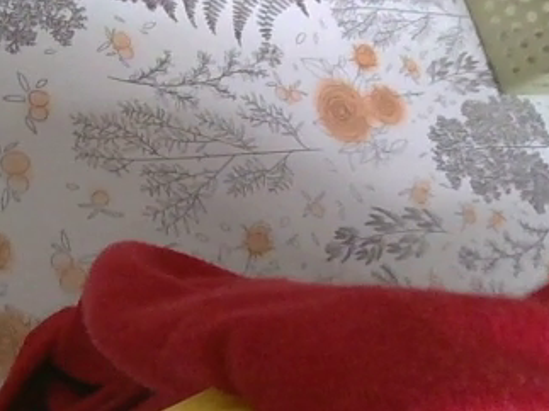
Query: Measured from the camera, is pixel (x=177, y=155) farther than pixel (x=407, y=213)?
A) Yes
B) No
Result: B) No
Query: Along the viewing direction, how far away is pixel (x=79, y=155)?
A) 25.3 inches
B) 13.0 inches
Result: B) 13.0 inches
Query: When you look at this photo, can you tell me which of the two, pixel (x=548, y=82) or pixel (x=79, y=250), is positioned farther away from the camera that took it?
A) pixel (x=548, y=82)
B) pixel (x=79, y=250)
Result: A) pixel (x=548, y=82)
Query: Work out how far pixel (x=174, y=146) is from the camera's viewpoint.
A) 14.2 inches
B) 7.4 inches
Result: A) 14.2 inches
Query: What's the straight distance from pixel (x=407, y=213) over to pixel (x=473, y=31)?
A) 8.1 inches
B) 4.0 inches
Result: A) 8.1 inches
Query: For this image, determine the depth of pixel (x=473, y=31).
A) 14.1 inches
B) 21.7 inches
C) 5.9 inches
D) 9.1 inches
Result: B) 21.7 inches
